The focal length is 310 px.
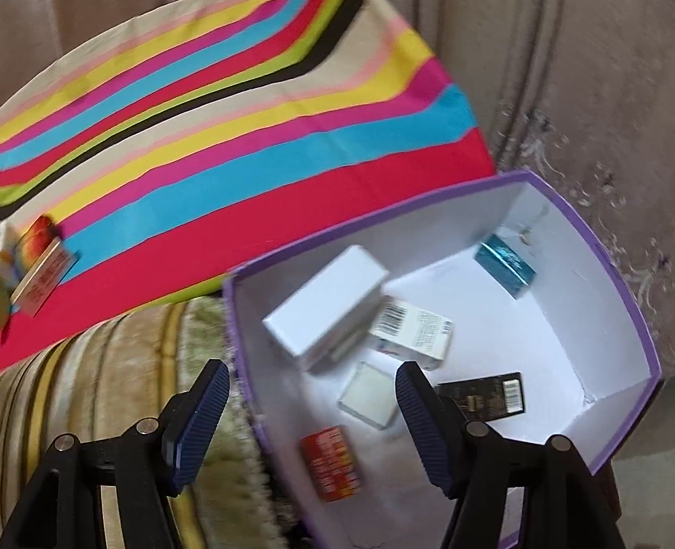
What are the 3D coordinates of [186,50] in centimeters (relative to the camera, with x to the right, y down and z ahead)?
(-27.1, -42.9, 42.1)

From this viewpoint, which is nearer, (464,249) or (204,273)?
(204,273)

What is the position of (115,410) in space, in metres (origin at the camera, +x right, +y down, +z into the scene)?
(-0.101, 0.063, 0.106)

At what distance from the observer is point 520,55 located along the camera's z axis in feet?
1.940

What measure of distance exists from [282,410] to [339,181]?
0.611 feet

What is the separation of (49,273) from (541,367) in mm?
498

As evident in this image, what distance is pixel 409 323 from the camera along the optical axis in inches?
10.03

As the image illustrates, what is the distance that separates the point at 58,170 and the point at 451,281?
58.9 cm

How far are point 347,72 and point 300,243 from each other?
0.297 m

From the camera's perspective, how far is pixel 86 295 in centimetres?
20.0

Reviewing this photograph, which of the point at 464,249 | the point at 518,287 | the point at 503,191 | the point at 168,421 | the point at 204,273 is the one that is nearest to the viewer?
the point at 168,421

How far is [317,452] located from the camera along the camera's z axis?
0.664ft

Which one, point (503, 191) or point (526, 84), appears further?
point (526, 84)

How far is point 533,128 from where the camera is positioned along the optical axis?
69.7cm

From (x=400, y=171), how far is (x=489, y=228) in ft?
0.443

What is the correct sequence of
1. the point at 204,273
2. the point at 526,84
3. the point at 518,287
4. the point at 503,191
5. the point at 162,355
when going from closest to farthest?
1. the point at 162,355
2. the point at 204,273
3. the point at 503,191
4. the point at 518,287
5. the point at 526,84

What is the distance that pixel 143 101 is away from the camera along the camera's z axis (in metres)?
0.394

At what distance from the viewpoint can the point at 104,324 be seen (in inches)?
6.46

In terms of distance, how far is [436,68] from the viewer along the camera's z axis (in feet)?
0.955

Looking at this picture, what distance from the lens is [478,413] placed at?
0.215m

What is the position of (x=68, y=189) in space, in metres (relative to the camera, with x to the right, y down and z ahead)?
(-0.353, -0.117, 0.286)

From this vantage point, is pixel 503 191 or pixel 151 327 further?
pixel 503 191

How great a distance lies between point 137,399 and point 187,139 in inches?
11.80
